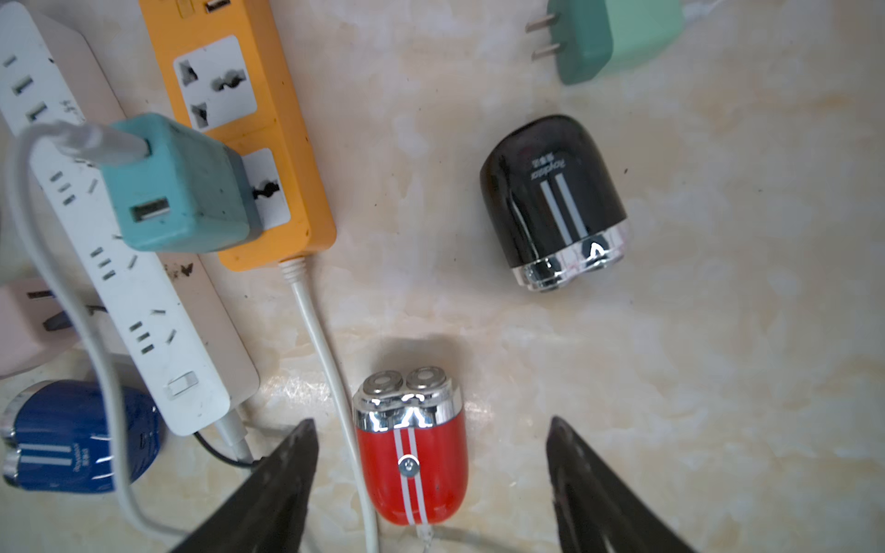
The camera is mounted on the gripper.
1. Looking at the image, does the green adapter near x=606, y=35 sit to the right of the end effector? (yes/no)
Yes
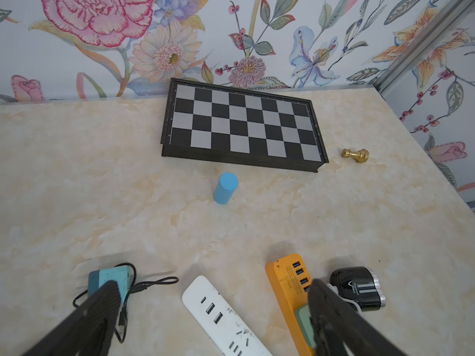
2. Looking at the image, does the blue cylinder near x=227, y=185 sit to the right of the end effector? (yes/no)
Yes
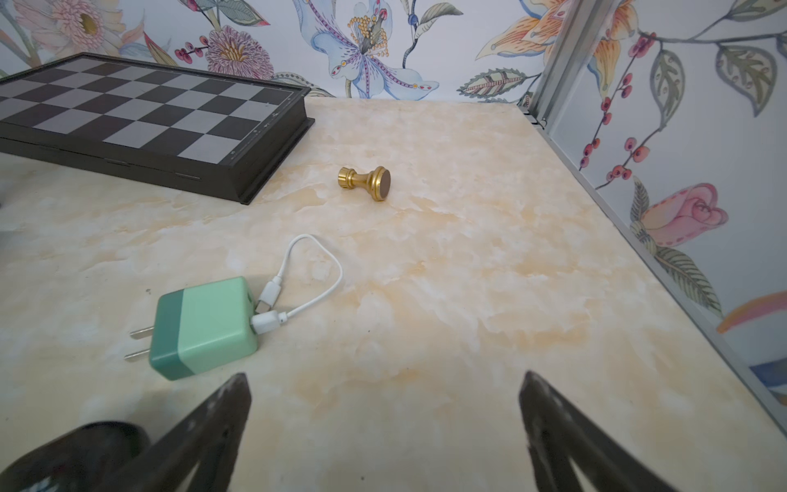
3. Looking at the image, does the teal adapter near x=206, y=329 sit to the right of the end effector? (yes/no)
No
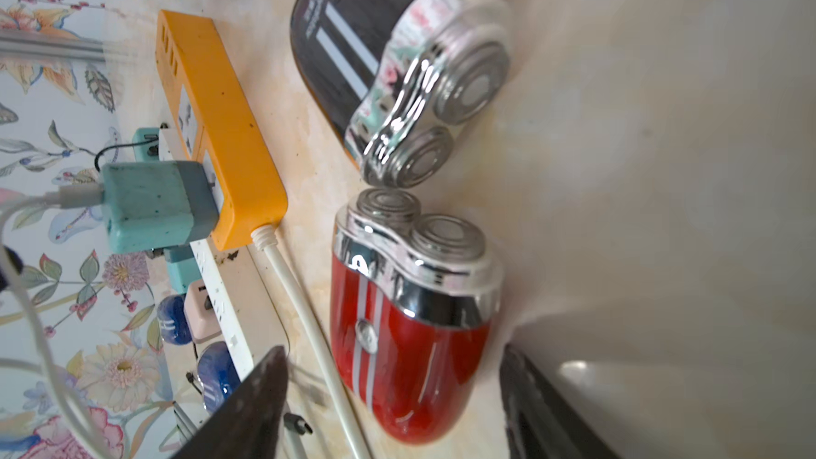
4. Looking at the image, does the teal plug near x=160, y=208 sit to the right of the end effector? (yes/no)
No
